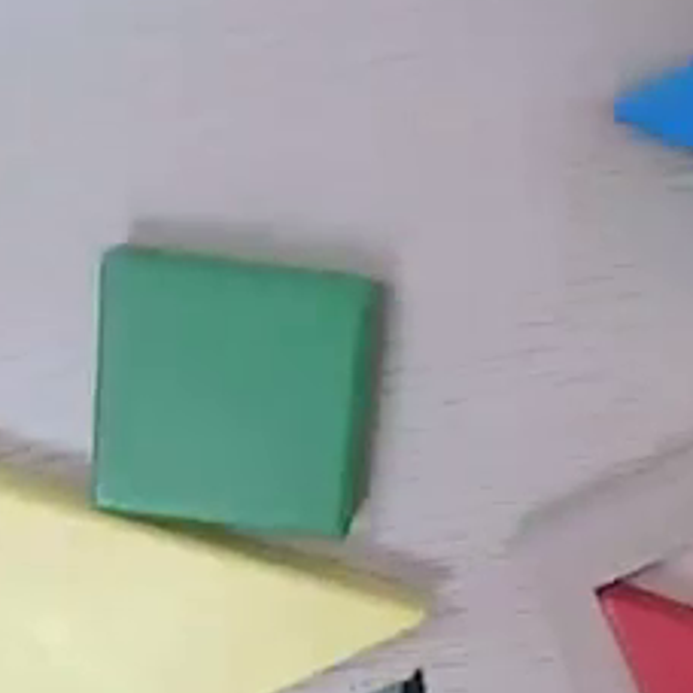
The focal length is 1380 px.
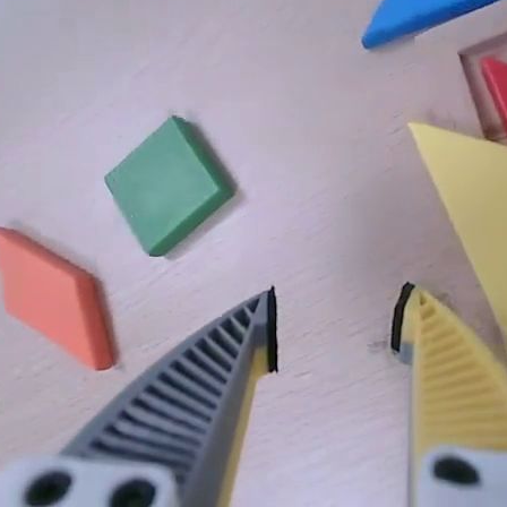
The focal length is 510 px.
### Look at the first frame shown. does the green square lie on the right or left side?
left

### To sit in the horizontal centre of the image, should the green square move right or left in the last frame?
right

